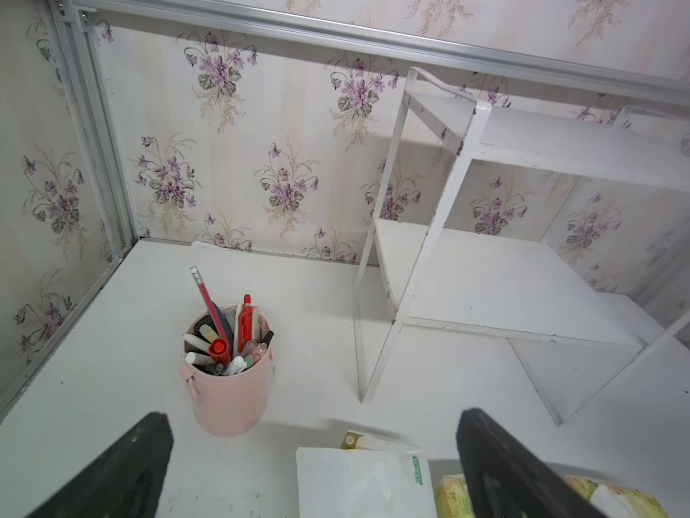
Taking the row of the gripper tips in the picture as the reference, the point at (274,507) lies below it.
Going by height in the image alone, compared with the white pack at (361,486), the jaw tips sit higher.
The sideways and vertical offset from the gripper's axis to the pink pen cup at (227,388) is 8.8 cm left and 15.8 cm down.
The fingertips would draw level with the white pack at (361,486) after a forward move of 10.2 cm.
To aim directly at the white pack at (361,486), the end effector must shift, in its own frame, down.
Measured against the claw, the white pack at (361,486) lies right.
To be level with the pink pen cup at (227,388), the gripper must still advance 14.7 cm.
